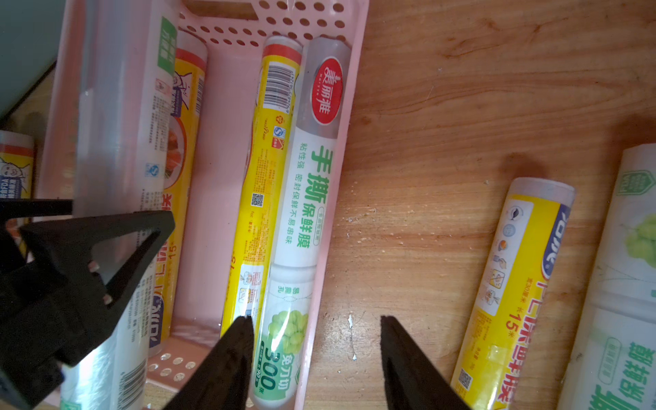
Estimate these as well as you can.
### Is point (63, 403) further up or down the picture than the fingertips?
down

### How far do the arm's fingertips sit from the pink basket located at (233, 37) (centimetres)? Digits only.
25.5

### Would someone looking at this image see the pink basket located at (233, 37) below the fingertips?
no

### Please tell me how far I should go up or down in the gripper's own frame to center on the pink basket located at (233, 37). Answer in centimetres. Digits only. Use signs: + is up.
12.1

